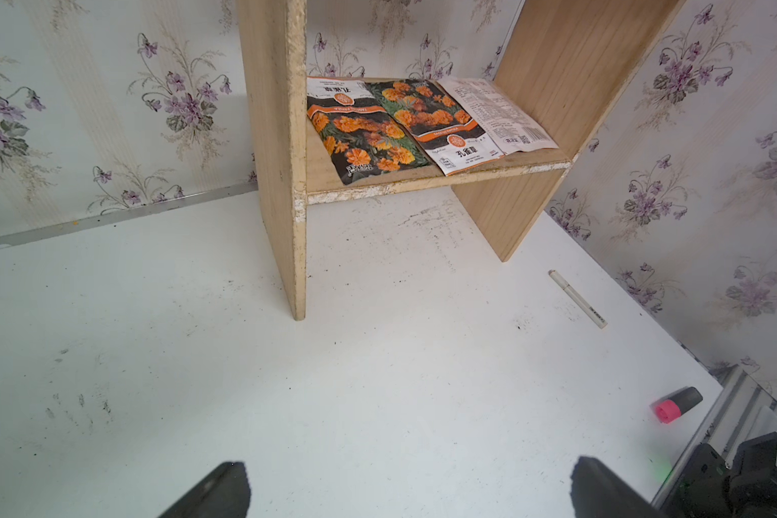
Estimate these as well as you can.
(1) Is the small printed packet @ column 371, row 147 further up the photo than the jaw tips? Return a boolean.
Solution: True.
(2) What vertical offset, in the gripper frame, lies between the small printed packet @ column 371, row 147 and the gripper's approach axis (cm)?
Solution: Up 4.5 centimetres.
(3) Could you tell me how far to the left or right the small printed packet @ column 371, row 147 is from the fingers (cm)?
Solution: Left 4.2 centimetres.
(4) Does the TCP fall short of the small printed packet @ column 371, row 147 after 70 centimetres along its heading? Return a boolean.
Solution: False
